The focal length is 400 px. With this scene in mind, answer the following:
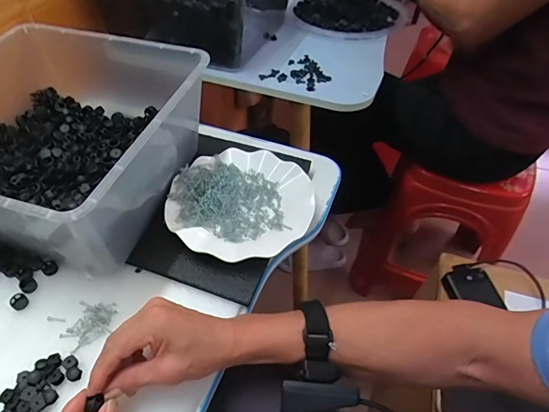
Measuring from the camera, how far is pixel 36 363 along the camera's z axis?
1.241 feet

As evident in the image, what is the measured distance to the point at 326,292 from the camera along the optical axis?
1.177 meters

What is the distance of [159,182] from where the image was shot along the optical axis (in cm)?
51.5

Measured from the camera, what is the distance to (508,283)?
0.711 m

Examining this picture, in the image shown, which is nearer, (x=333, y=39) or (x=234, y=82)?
(x=234, y=82)

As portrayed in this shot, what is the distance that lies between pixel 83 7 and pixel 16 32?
13.3 centimetres

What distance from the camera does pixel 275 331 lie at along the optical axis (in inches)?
14.79

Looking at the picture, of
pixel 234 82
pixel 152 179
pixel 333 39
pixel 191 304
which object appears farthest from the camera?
pixel 333 39

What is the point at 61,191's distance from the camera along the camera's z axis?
0.497 meters

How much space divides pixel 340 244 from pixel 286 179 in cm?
83.9

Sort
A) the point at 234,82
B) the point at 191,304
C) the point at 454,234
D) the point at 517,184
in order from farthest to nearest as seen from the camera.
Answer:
the point at 454,234
the point at 517,184
the point at 234,82
the point at 191,304

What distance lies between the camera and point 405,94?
861 millimetres

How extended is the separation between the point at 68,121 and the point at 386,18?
668mm

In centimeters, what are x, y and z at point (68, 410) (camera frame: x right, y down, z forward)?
(-17.0, 17.0, 31.5)

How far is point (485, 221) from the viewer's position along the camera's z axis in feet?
2.972

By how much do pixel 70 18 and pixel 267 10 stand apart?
352 millimetres

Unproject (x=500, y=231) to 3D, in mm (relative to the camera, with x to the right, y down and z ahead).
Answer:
(496, 57, 910)

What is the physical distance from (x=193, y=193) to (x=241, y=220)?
7.1cm

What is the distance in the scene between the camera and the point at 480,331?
14.04 inches

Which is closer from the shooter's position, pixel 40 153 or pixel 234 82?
pixel 40 153

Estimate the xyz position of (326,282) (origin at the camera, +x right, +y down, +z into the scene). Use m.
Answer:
(0.157, 0.233, 1.218)

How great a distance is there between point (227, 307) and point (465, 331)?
0.236 meters

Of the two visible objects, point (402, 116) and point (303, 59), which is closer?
point (303, 59)
